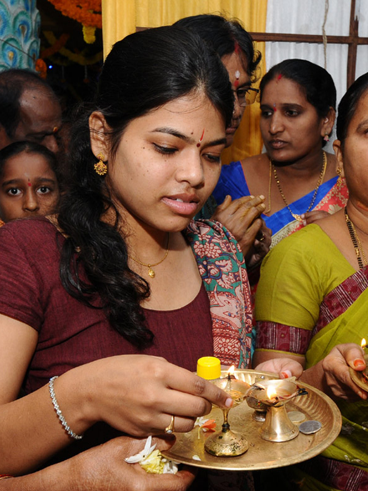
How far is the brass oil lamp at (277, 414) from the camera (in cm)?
63.9
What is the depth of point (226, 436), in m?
0.617
